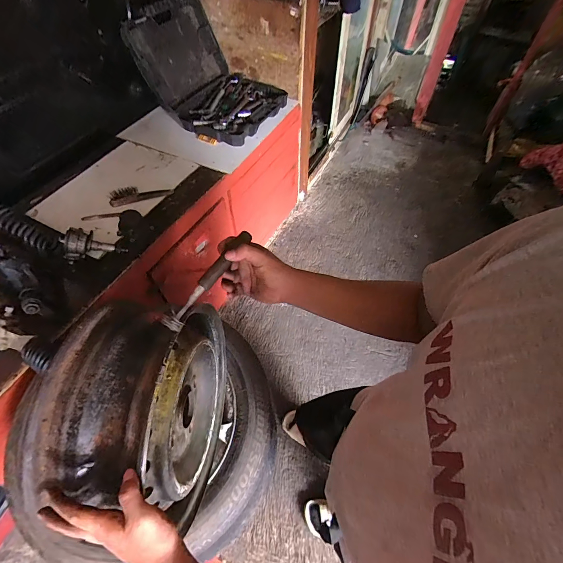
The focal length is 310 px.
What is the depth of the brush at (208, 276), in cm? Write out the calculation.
Edges: (245, 231), (167, 328)
Real span parallel to the image plane ≈ 17.6 cm
Span in pixels = √((245 − 167)² + (328 − 231)²) = 124 px
Depth = focal length × real span / span in pixels = 310 × 17.6 / 124 = 44.0 cm
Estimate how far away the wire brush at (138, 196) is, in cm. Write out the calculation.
Edges: (109, 203), (173, 189)
Real span parallel to the image plane ≈ 22.6 cm
Span in pixels = √((173 − 109)² + (203 − 189)²) = 66 px
Depth = focal length × real span / span in pixels = 310 × 22.6 / 66 = 106.2 cm
